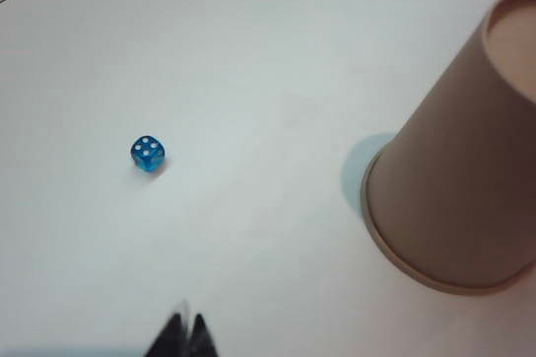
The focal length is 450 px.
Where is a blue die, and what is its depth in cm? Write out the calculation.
Pixel: (147, 151)
Edges: (135, 141), (160, 165)
Size in the image = √((160 - 135)² + (165 - 141)²) = 35 px
Physical size ≈ 1.6 cm
Distance from the camera = focal length · physical size / size in the image = 450 · 1.6 / 35 = 20.6 cm
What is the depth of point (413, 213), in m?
0.16
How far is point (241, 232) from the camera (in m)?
0.19
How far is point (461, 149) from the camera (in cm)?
13.3
